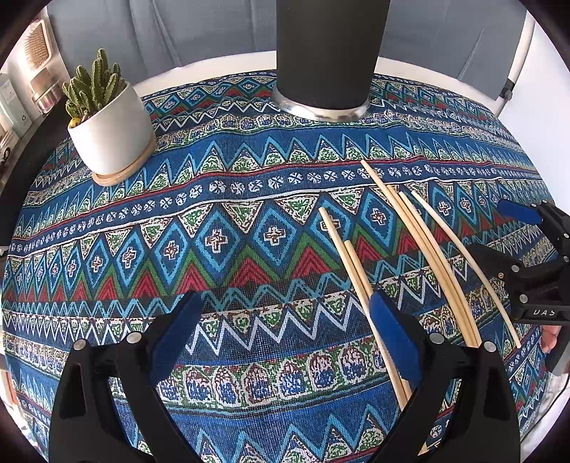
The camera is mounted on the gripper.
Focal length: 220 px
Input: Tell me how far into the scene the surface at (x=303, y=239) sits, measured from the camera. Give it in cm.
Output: 13.8
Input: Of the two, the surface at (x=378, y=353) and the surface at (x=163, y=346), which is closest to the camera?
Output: surface at (x=163, y=346)
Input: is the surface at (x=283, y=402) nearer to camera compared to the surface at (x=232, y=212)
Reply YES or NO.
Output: YES
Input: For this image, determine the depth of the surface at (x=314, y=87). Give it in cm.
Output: 17.4
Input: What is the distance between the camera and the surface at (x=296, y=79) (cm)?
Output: 17.4
